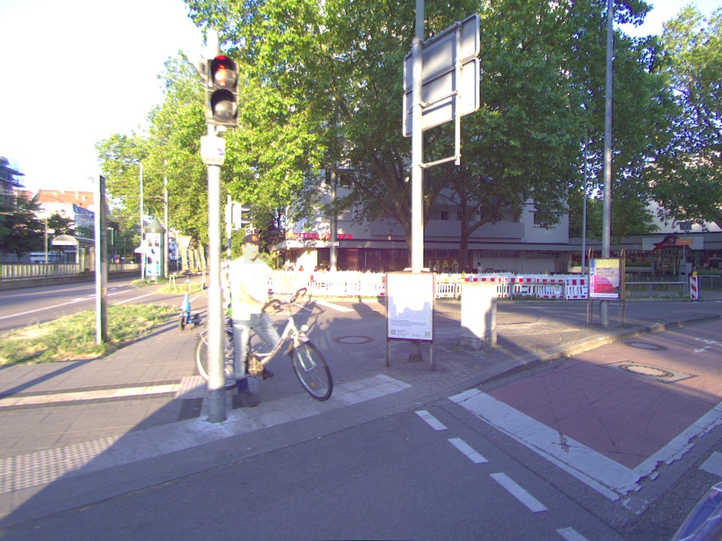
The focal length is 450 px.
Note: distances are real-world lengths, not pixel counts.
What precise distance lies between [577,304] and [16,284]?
29.9 meters

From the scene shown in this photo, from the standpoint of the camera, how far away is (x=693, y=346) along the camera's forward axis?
27.1ft

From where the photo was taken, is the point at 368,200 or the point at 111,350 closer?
the point at 111,350

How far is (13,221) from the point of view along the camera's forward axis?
70.9 metres

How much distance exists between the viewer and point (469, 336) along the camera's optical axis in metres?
7.04

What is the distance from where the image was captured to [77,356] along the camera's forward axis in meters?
7.18

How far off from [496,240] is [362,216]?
50.4ft

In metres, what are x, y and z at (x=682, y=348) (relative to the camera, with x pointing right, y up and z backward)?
(5.81, -1.35, -8.03)

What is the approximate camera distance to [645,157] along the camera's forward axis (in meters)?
35.4

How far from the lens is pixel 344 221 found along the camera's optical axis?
37.6 meters

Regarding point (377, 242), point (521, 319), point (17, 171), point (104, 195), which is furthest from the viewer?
point (17, 171)

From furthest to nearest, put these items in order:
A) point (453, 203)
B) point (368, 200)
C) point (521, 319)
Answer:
1. point (453, 203)
2. point (368, 200)
3. point (521, 319)

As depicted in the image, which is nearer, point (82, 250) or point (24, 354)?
point (24, 354)

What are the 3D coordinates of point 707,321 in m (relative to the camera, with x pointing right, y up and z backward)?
(9.39, -1.32, -12.00)

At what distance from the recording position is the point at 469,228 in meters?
34.1

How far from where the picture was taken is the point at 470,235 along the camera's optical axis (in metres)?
40.7

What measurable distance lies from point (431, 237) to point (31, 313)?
30.9 metres

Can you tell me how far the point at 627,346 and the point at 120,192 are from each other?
5673cm

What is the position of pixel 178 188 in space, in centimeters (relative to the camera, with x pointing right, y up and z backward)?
(-1678, 731, -4131)

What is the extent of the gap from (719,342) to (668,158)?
35.4 m

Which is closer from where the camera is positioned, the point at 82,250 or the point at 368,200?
the point at 368,200

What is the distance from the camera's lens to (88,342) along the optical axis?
306 inches

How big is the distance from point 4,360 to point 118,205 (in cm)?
5847
